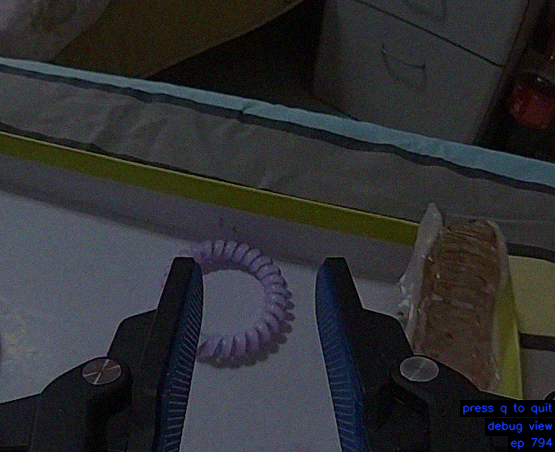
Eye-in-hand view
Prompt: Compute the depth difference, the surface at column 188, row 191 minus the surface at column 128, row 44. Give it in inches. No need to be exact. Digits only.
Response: -19

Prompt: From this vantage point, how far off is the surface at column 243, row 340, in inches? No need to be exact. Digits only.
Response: 7

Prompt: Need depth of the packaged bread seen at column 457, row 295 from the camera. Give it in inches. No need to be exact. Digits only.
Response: 6

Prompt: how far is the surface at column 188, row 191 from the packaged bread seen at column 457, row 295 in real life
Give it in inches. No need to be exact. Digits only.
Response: 4

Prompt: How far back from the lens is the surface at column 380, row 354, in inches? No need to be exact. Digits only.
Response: 4

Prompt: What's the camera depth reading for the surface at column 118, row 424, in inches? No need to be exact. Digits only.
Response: 3

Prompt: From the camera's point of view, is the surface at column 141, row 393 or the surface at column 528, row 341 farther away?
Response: surface at column 528, row 341

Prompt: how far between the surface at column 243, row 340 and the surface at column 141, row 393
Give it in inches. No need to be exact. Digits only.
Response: 4

